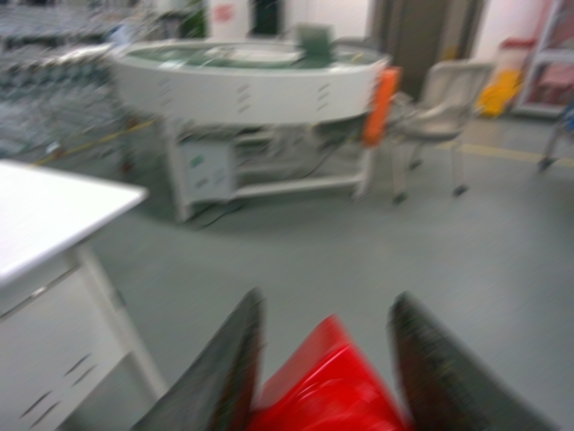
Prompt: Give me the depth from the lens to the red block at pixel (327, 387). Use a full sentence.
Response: Relative to the camera, the red block at pixel (327, 387) sits at a depth of 3.2 inches.

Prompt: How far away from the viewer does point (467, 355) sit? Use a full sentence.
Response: From the viewpoint of this photo, point (467, 355) is 2.9 inches away.

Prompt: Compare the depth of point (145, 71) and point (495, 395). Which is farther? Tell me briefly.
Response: For point (145, 71) versus point (495, 395), the deeper object is point (145, 71).

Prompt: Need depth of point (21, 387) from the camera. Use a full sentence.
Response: From the viewpoint of this photo, point (21, 387) is 26.5 inches away.

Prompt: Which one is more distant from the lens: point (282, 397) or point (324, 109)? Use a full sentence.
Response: Of point (282, 397) and point (324, 109), the one sitting further away is point (324, 109).

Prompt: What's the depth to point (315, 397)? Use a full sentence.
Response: From the look of it, point (315, 397) is 3.1 inches from the camera.

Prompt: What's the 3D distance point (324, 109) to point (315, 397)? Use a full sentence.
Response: A straight line from point (324, 109) to point (315, 397) would be 70.4 inches long.

